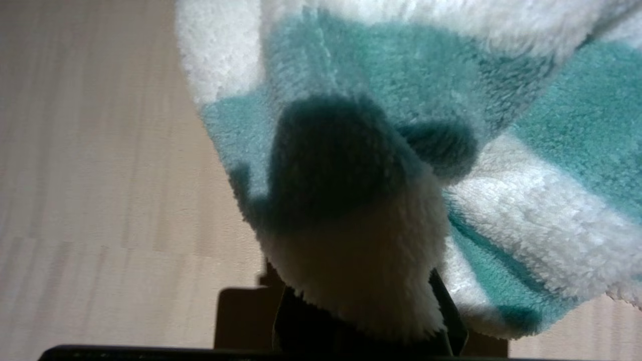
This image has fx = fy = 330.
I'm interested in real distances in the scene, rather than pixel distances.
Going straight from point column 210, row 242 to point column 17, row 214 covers 96 millimeters.
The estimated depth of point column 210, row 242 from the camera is 141 millimeters.
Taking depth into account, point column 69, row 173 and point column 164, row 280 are 71 millimeters apart.
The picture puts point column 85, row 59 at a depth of 165 millimeters.
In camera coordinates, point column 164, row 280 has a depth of 140 millimeters.
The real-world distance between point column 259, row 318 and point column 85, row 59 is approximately 156 millimeters.
